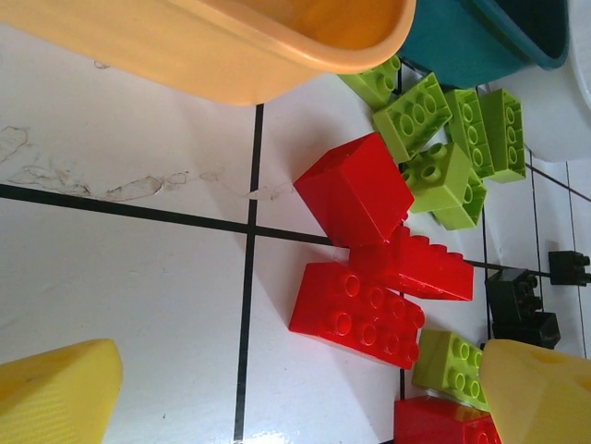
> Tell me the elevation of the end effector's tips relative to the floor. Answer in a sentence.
I'd estimate 5.5 centimeters.
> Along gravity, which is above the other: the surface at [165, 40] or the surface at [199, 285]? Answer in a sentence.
The surface at [165, 40] is higher.
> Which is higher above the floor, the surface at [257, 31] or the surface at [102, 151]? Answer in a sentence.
It's the surface at [257, 31].
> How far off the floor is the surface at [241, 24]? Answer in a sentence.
It's 6.6 centimeters up.
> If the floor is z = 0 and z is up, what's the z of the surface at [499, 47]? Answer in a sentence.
Its height is 5.4 centimeters.
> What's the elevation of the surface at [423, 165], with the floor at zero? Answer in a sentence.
Its height is 1.6 centimeters.
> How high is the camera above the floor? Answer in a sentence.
The camera is at 13.2 centimeters.
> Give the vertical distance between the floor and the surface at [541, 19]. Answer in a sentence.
Its height is 5.4 centimeters.
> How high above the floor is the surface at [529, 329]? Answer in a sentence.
Its height is 2.5 centimeters.
